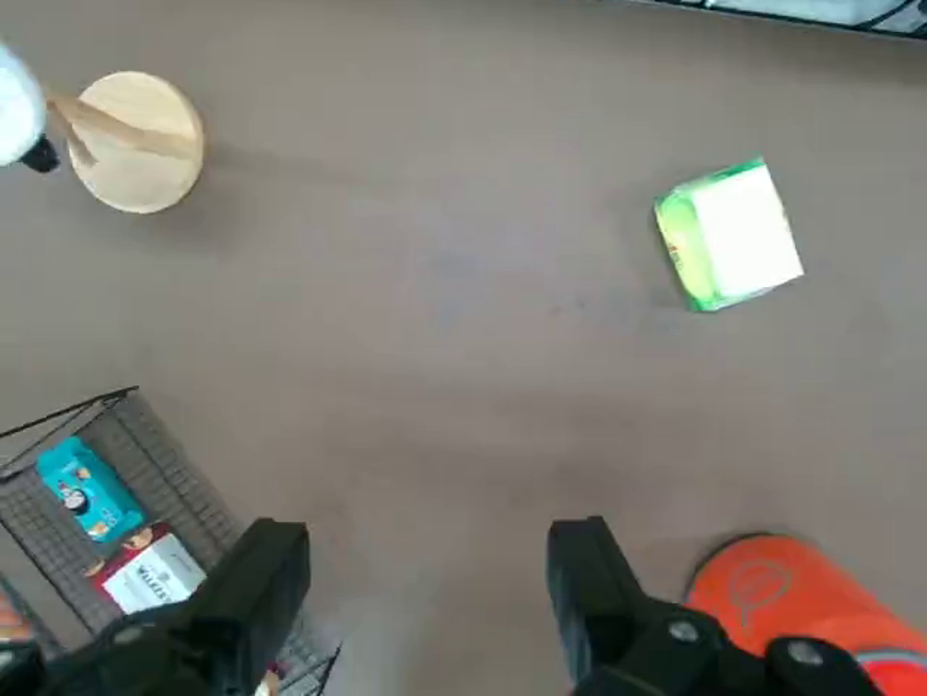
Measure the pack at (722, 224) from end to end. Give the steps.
True span ≈ 12.8 cm
Opposite edges: (705, 176), (749, 299)
Span in pixels = √((749 − 705)² + (299 − 176)²) = 131 px
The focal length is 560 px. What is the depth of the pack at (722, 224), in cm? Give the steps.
Depth = focal length × true span ÷ span in pixels = 560 × 12.8 ÷ 131 = 54.7 cm
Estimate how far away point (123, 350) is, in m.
0.645
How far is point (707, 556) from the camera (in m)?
0.642
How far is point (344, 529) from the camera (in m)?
0.657
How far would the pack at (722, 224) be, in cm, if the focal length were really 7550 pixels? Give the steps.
Depth = focal length × true span ÷ span in pixels = 7550 × 12.8 ÷ 131 = 737.7 cm
